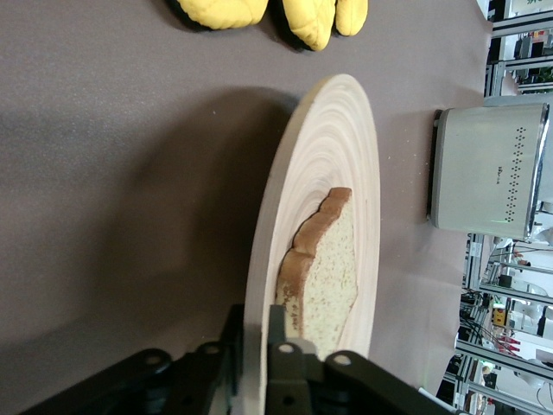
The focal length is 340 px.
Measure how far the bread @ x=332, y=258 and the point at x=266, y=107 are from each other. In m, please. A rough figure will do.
0.12 m.
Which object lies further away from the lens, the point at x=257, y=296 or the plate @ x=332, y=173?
The plate @ x=332, y=173.
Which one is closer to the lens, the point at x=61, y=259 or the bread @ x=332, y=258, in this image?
The point at x=61, y=259.
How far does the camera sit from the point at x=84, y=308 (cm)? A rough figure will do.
16 cm.
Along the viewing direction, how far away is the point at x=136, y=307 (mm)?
181 mm.
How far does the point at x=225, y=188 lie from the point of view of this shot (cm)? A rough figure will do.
23 cm.
